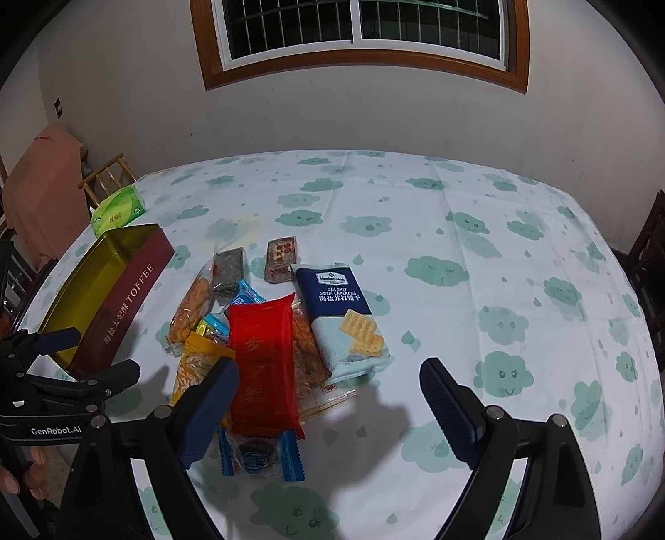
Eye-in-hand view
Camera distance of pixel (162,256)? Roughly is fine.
roughly 0.30 metres

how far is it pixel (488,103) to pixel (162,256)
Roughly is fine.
roughly 1.28 metres

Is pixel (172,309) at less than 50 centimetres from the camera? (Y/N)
Y

